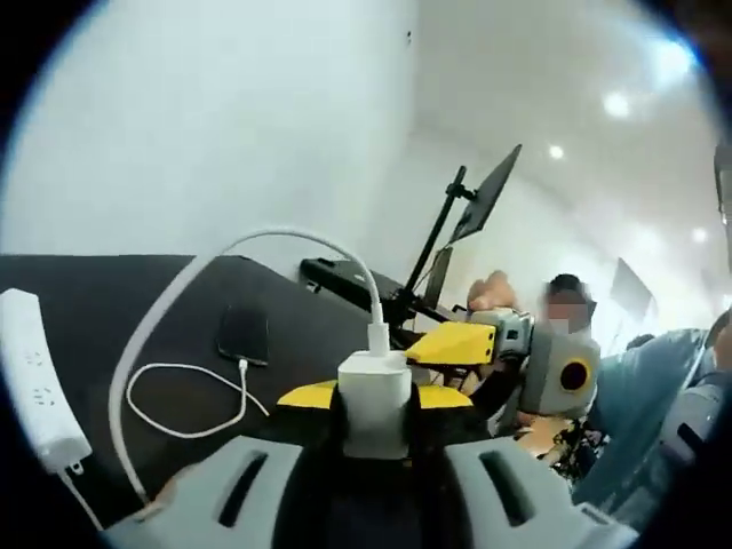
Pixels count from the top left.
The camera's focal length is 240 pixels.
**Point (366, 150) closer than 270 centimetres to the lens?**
Yes

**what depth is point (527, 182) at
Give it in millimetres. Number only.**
2021

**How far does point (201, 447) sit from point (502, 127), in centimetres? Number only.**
284

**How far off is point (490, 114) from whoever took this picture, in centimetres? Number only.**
178

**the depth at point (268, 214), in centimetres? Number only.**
80

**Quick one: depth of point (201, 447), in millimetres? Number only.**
131

